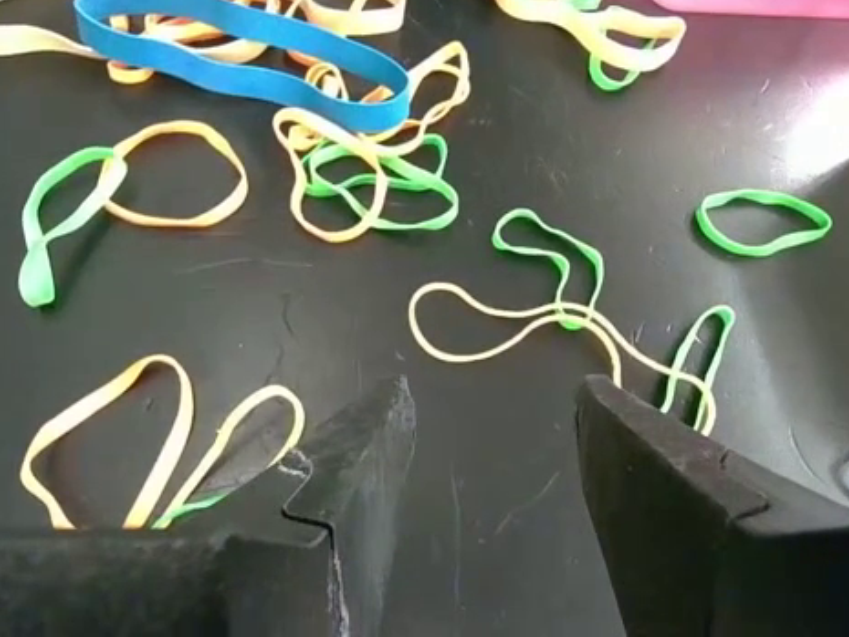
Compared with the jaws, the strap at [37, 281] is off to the left.
